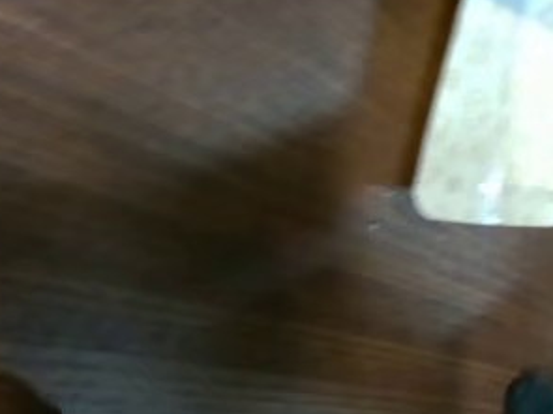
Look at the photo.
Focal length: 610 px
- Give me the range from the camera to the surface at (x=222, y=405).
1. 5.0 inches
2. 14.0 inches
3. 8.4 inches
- 1
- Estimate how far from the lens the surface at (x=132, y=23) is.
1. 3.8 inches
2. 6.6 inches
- 1
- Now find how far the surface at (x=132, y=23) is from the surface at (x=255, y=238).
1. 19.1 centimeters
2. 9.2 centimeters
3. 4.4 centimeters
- 3
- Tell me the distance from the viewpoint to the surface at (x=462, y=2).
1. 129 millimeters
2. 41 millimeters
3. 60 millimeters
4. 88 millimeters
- 1
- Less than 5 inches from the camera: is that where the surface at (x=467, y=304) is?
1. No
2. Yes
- 1
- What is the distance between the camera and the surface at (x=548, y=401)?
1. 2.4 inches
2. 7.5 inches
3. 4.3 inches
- 2
